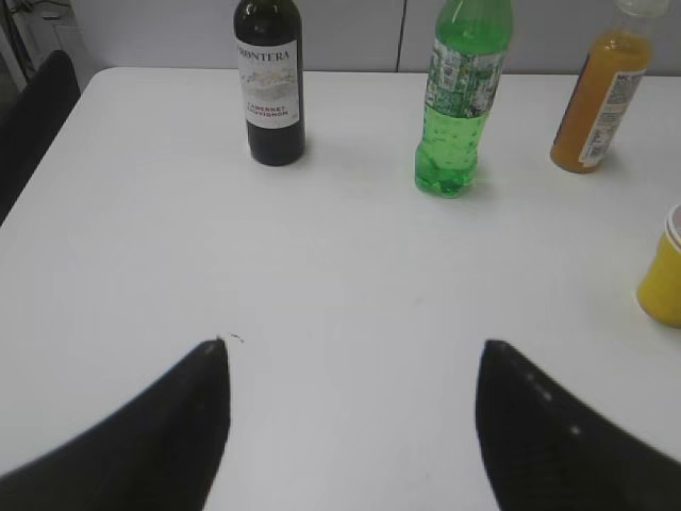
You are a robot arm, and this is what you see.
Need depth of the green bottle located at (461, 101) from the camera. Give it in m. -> 0.440
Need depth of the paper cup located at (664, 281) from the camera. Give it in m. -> 0.400
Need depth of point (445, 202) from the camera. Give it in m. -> 0.517
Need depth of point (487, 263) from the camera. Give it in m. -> 0.461
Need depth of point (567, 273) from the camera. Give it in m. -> 0.456
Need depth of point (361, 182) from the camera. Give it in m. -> 0.535
